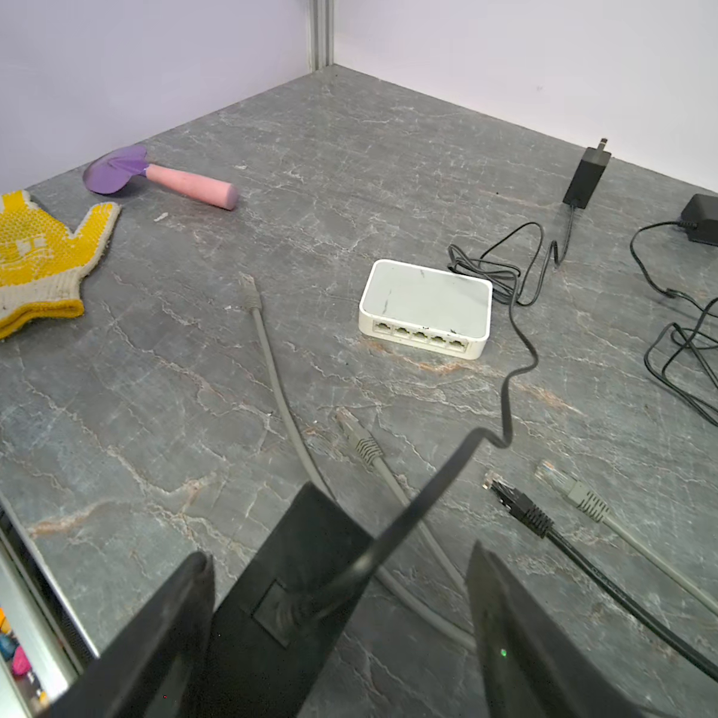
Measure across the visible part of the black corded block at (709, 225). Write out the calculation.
Physical size ≈ 4.9 cm
Endpoints: (706, 244), (716, 197)
Size in pixels = √((716 - 706)² + (244 - 197)²) = 48 px
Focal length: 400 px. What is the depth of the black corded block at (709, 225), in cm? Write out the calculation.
Distance = focal length × physical size / size in pixels = 400 × 4.9 / 48 = 40.8 cm
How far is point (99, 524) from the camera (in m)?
0.24
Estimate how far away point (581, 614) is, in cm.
21.9
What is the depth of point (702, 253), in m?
0.41
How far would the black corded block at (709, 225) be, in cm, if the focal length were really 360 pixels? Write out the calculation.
Distance = focal length × physical size / size in pixels = 360 × 4.9 / 48 = 36.8 cm
